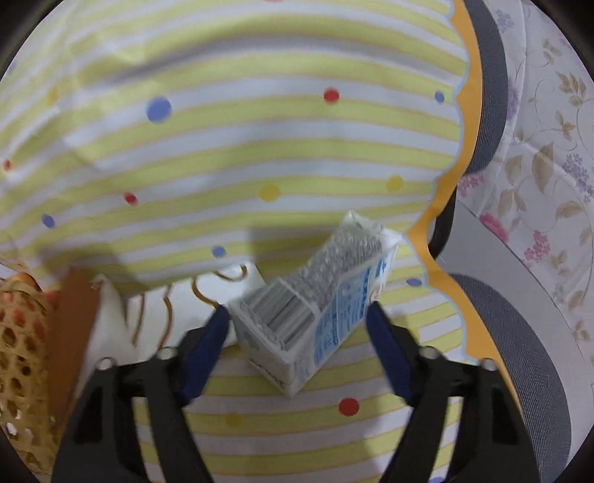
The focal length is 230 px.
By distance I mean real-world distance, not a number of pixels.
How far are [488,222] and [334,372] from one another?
40.0cm

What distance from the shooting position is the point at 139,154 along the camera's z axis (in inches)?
3.91

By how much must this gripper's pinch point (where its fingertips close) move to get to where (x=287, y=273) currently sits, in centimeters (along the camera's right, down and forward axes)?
(-0.9, -1.9, 5.4)

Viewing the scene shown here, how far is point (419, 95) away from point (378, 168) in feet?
0.195

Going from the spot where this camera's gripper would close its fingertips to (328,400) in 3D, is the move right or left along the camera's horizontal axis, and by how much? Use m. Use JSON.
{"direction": "right", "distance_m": 0.018}

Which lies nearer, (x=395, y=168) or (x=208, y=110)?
(x=208, y=110)

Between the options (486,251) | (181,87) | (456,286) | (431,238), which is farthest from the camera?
(486,251)

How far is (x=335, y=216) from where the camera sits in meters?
0.163

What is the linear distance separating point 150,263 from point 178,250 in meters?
0.030

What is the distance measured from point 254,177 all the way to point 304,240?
0.214 feet

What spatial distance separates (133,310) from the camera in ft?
0.516

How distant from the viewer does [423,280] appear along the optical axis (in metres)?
0.183

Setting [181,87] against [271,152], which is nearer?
[181,87]

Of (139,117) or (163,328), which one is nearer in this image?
(139,117)

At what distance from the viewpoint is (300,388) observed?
117 millimetres

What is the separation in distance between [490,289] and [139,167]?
30.0 centimetres

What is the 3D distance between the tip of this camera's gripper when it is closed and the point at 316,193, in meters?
0.077

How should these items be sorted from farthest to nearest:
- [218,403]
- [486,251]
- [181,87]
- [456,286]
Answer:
[486,251]
[456,286]
[218,403]
[181,87]

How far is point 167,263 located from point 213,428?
0.126 m

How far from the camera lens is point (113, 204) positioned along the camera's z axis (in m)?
0.112

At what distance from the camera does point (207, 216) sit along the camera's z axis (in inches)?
5.60

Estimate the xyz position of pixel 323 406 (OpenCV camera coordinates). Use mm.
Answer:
(16, 92, 113)

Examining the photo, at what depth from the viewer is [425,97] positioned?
4.08 inches

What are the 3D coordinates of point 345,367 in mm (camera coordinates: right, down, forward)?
(32, 75, 132)

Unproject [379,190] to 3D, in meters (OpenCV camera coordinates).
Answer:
(0.059, -0.043, 0.149)

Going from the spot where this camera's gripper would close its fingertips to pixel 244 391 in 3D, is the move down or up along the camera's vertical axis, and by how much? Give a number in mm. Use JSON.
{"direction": "down", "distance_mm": 49}

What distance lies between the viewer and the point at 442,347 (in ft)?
0.431
